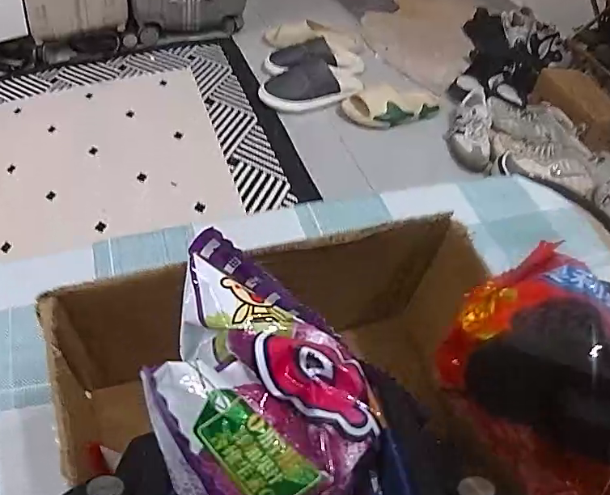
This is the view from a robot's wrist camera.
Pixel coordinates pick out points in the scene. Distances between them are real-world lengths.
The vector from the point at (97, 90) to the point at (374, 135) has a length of 0.94 metres.
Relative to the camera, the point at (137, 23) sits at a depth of 1.74 metres.
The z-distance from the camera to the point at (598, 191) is 1.48 metres.
